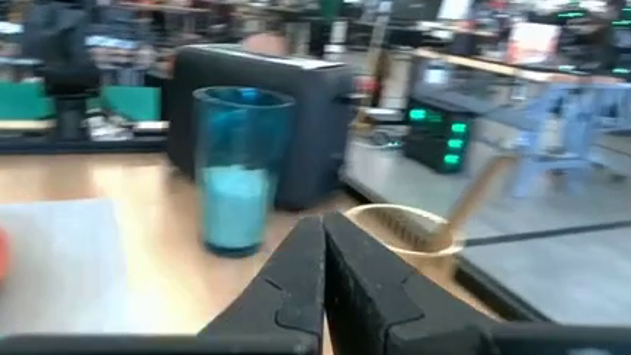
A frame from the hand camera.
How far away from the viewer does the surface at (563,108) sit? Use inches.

142.0

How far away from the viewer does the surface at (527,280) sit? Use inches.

95.7

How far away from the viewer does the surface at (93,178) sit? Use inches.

23.5

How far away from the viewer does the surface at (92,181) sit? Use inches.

23.3

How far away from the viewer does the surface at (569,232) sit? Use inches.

121.9

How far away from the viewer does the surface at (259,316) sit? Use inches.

2.5

